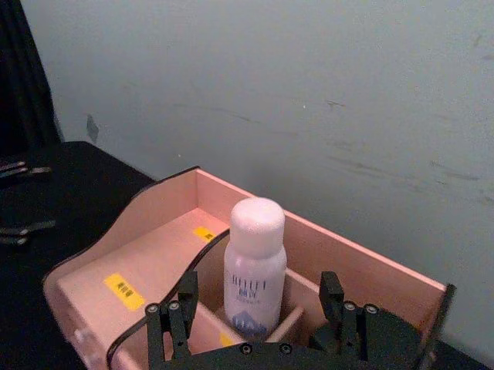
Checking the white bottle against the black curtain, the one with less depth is the white bottle.
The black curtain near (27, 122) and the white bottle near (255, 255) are 87.9 cm apart.
